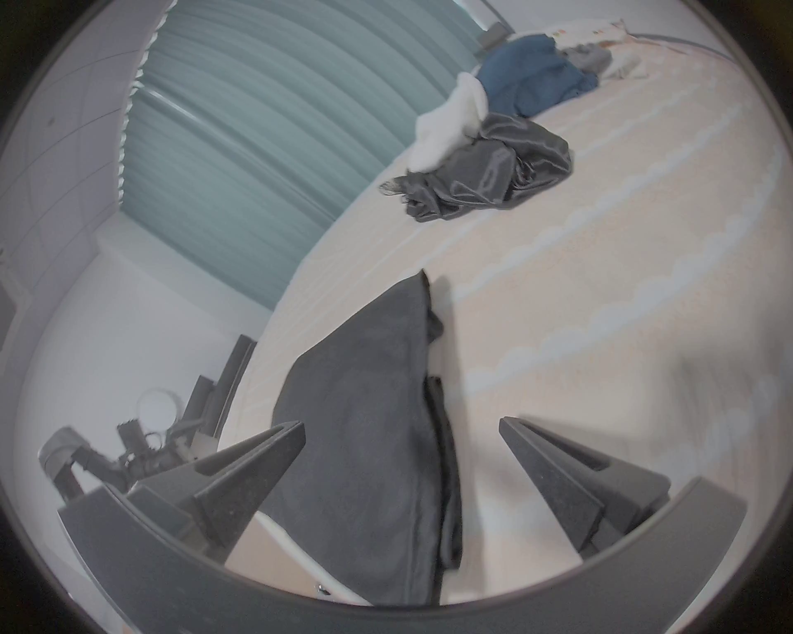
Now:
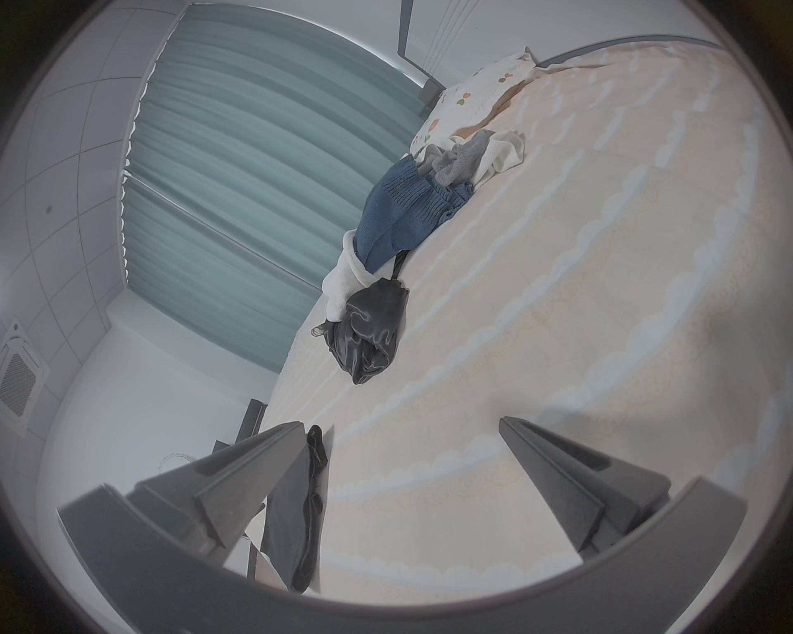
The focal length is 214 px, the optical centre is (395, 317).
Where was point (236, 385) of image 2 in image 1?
[227, 320]
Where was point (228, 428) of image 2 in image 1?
[214, 364]
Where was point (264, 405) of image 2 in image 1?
[254, 342]
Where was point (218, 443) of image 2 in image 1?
[202, 379]
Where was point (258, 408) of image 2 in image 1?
[246, 345]
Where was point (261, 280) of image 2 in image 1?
[268, 203]
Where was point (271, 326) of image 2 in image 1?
[271, 257]
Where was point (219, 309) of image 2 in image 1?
[217, 234]
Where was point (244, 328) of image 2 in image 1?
[242, 257]
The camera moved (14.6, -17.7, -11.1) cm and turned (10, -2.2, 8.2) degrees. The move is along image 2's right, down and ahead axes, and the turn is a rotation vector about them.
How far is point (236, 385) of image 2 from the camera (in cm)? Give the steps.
Match in image 1: (227, 320)
Lens distortion: too large to triangulate
Depth ≈ 222.0 cm
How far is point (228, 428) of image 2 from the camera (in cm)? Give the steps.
Match in image 1: (214, 364)
Lens distortion: too large to triangulate
Depth ≈ 196.6 cm
